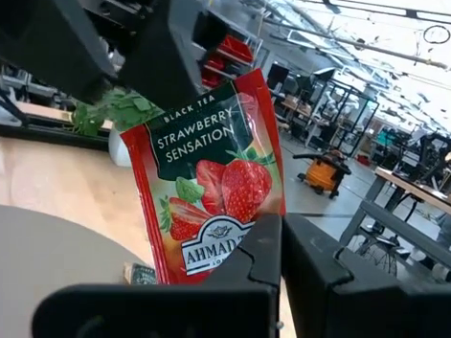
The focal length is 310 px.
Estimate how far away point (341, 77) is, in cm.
520.1
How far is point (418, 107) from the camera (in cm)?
473.1
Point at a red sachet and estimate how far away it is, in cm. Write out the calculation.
Pixel: (204, 150)
Edge pixels: (141, 197), (280, 162)
Size in the image = √((280 - 141)² + (197 - 162)²) = 143 px
Physical size ≈ 5.7 cm
Depth = focal length × physical size / size in the image = 310 × 5.7 / 143 = 12.4 cm
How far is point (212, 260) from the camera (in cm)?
11.6
